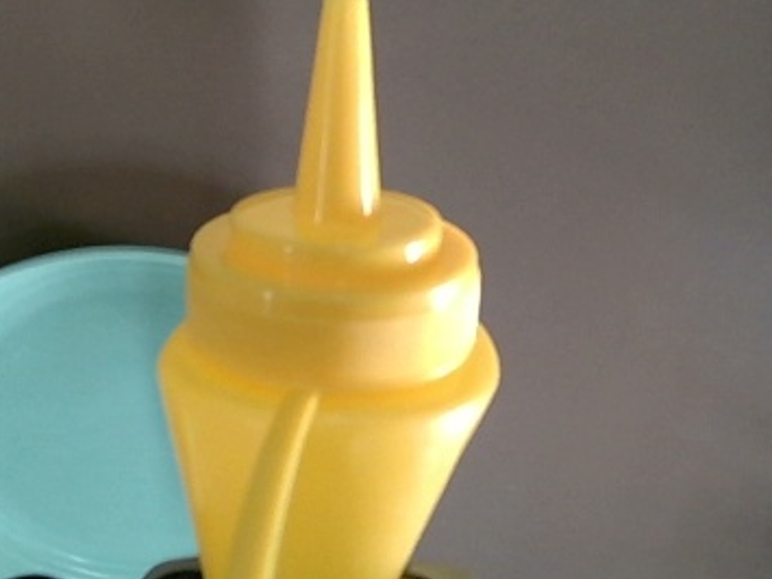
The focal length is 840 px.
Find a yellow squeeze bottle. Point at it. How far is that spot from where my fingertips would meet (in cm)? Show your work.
Where the fingertips would meet: pixel (337, 532), depth ≈ 16.4 cm
Yellow squeeze bottle: pixel (331, 362), depth ≈ 9.3 cm
Forward = object depth - fingertip depth = 9.3 - 16.4 = -7.1 cm
Right of the fingertips ≈ 0.4 cm
Down from the fingertips ≈ -4.5 cm
Distance = sqrt(forward^2 + right^2 + down^2) = sqrt((-7.1)^2 + 0.4^2 + (-4.5)^2) = 8.4 cm
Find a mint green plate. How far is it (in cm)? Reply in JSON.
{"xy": [18, 456], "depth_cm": 34.2}
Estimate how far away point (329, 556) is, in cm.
9.9
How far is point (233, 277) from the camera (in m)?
0.10
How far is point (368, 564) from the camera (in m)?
0.10
